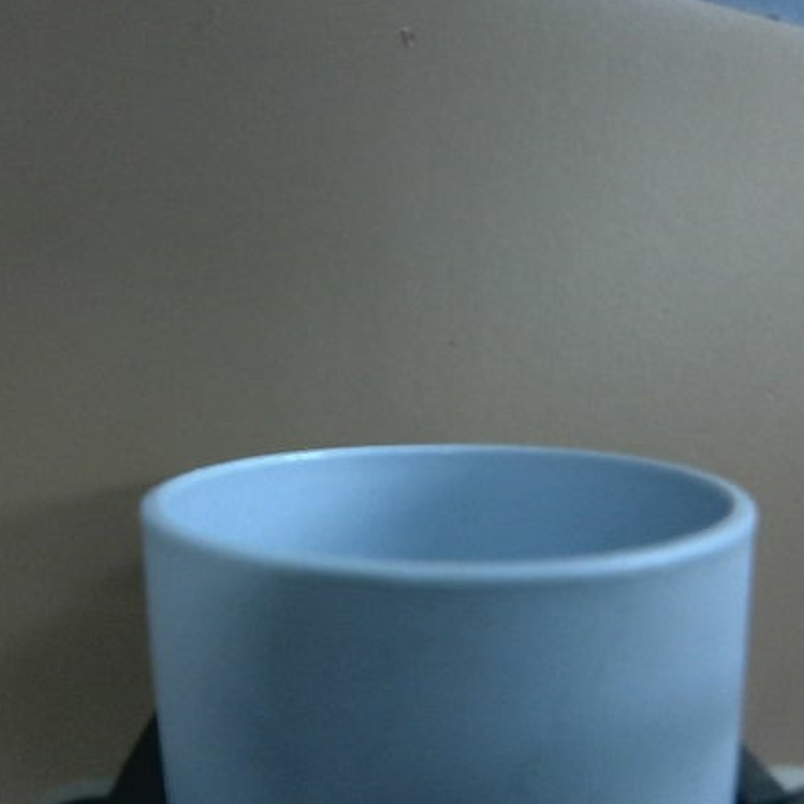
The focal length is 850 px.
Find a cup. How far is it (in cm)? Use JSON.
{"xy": [411, 639], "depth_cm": 9.0}
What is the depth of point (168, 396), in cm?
15.1
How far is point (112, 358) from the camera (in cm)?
14.8
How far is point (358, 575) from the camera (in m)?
0.091
